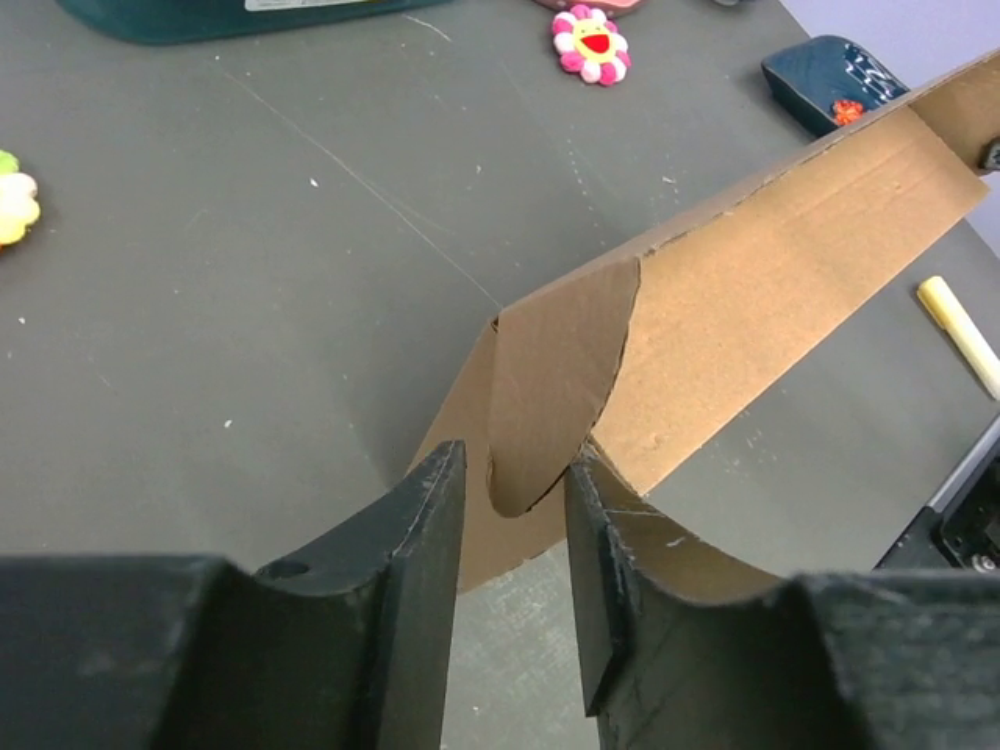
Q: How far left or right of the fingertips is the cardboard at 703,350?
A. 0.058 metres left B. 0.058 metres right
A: B. 0.058 metres right
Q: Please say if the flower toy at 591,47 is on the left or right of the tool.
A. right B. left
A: A. right
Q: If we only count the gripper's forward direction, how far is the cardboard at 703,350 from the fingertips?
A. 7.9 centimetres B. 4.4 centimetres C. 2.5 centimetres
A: B. 4.4 centimetres
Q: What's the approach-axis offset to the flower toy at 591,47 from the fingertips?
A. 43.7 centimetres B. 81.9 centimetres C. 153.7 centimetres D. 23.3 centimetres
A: A. 43.7 centimetres
